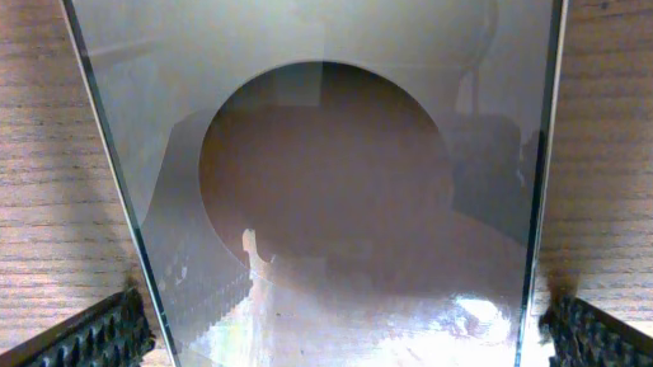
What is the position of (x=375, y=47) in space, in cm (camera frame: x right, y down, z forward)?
(0.8, -2.2, 6.5)

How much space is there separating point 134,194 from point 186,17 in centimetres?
3.4

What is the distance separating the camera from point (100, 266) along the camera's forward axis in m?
0.10

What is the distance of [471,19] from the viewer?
62mm

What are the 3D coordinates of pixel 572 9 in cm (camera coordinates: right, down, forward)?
(4.2, -3.0, 6.6)

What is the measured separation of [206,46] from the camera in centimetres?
6.8

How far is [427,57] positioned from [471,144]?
1.7cm

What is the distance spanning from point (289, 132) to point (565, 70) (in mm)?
51

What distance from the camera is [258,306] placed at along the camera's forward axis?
9.0 cm

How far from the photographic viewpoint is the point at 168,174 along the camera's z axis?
0.08 metres

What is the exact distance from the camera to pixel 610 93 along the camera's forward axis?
7.1 cm

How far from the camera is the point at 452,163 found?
0.238 feet

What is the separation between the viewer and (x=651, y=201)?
79 millimetres

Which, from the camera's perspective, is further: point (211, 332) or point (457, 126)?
point (211, 332)

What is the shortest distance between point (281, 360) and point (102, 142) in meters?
0.06

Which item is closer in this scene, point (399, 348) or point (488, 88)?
point (488, 88)

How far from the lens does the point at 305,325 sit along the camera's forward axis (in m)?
0.09

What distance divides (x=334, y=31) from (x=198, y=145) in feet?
0.10

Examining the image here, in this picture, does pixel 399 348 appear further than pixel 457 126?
Yes

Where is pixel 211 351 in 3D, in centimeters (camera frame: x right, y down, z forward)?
(-2.6, 3.8, 9.7)
